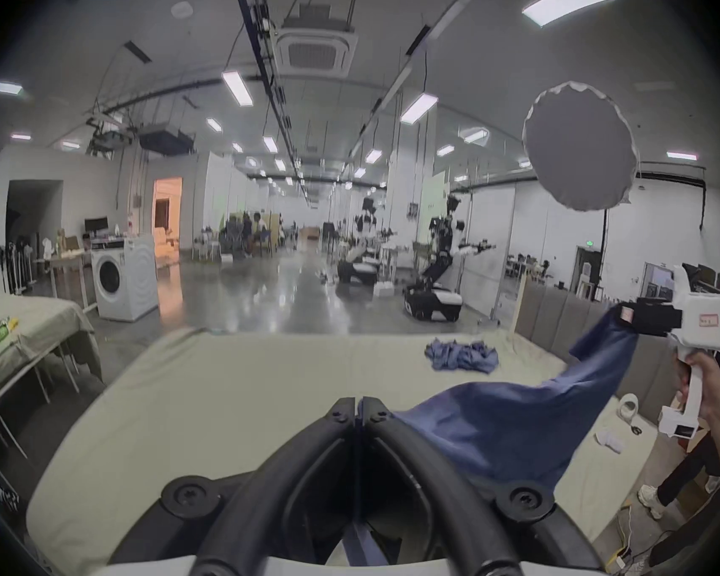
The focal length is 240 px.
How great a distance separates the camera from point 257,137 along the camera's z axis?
248.62 inches

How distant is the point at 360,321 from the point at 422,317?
2.536ft

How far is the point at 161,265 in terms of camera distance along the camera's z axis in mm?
4421

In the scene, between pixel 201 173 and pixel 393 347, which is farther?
pixel 201 173

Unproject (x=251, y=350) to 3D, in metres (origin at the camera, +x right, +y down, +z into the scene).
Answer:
(-0.432, 0.247, 0.872)

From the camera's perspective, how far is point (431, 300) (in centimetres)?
273.9

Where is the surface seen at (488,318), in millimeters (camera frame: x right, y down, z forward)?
(1773, 410, 2998)

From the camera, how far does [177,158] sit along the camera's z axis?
5.05m

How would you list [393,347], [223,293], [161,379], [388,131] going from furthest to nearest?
[388,131] > [223,293] > [393,347] > [161,379]

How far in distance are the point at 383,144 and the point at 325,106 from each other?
7.393 feet

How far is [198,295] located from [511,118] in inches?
363.02

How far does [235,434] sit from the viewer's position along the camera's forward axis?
46.2 cm

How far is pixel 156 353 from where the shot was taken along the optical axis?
70.0 cm

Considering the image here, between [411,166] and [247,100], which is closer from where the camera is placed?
[247,100]

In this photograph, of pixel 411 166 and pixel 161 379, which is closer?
pixel 161 379

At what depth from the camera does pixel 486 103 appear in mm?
5059

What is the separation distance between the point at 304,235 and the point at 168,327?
240.88 inches

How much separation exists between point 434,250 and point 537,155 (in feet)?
6.24

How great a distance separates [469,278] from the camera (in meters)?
3.50

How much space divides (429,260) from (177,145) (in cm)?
712.4

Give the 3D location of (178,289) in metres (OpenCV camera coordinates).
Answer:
(-2.787, 0.001, 3.011)

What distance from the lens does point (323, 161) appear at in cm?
832.0

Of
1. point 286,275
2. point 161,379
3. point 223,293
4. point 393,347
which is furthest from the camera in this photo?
point 286,275
